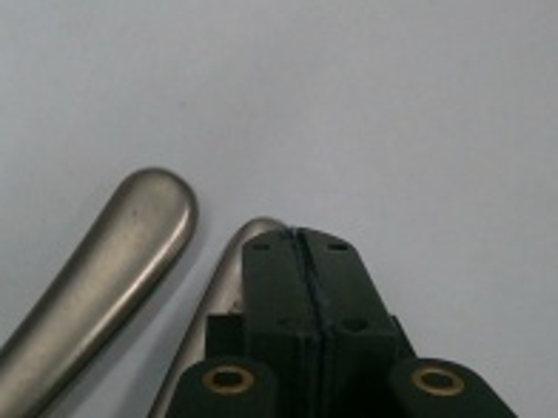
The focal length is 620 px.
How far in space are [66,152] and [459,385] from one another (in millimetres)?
96

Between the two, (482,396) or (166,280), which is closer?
(482,396)

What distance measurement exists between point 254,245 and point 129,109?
0.055m

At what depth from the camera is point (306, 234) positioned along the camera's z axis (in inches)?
4.05

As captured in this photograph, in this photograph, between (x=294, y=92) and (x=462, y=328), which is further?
(x=294, y=92)

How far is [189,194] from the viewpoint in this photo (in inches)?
5.04

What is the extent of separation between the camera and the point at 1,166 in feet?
0.417

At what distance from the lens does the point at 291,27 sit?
0.156 meters

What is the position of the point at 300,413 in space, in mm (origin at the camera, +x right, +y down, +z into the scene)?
(2, 25, 74)

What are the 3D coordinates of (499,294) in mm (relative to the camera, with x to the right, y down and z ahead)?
(43, 17, 125)

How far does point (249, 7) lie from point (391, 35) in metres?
0.036

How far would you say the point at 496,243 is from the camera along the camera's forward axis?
13.1 centimetres

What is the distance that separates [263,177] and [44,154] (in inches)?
1.86

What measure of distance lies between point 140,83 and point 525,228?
9.0 cm

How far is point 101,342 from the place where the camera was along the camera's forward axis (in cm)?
11.0

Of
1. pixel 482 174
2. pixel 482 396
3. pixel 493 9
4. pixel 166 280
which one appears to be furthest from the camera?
pixel 493 9

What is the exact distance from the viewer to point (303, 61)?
0.151 meters

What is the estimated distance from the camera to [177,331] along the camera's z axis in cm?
11.3

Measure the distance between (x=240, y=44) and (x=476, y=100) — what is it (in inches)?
2.27

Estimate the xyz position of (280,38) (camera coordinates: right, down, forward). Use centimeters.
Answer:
(0.0, -4.2, 15.4)

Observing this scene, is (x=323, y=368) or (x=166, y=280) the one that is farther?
(x=166, y=280)

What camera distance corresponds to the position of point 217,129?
138mm

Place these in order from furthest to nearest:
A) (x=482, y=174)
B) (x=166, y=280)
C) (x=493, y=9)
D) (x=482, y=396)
1. (x=493, y=9)
2. (x=482, y=174)
3. (x=166, y=280)
4. (x=482, y=396)
